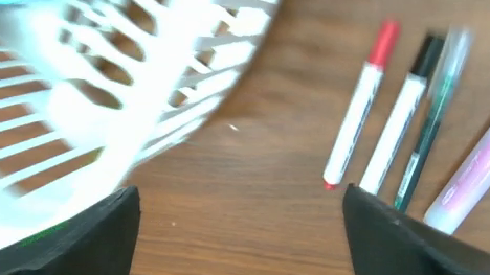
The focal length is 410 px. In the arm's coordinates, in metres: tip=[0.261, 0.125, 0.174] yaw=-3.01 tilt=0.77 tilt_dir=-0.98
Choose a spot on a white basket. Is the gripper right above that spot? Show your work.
White basket: at (176, 49)
Going straight down, the gripper lands at: (332, 125)
Offset right in the image ≈ -0.028 m
Offset up in the image ≈ 0.051 m
Image right, in the arm's axes = (cos(yaw), sin(yaw)) = (cos(-3.01), sin(-3.01)) = (-0.991, -0.131)
Image up, in the arm's axes = (-sin(yaw), cos(yaw)) = (0.131, -0.991)
Move = offset right × image right + offset up × image up = -0.028 × (-0.991, -0.131) + 0.051 × (0.131, -0.991) = (0.034, -0.047) m
Target = tip + move = (0.261, 0.125) + (0.034, -0.047) = (0.295, 0.078) m
Length of the move = √(0.034² + (-0.047)²) = 0.058 m
Lined up (within 0.02 m)? 0.058 ≥ 0.02, so no
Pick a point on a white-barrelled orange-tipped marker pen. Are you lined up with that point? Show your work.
White-barrelled orange-tipped marker pen: at (369, 81)
Going straight down, the gripper lands at: (332, 125)
Offset right in the image ≈ 0.025 m
Offset up in the image ≈ 0.033 m
Image right, in the arm's axes = (cos(yaw), sin(yaw)) = (cos(-3.01), sin(-3.01)) = (-0.991, -0.131)
Image up, in the arm's axes = (-sin(yaw), cos(yaw)) = (0.131, -0.991)
Move = offset right × image right + offset up × image up = 0.025 × (-0.991, -0.131) + 0.033 × (0.131, -0.991) = (-0.020, -0.036) m
Target = tip + move = (0.261, 0.125) + (-0.020, -0.036) = (0.241, 0.089) m
Length of the move = √((-0.020)² + (-0.036)²) = 0.041 m
Lined up (within 0.02 m)? 0.041 ≥ 0.02, so no
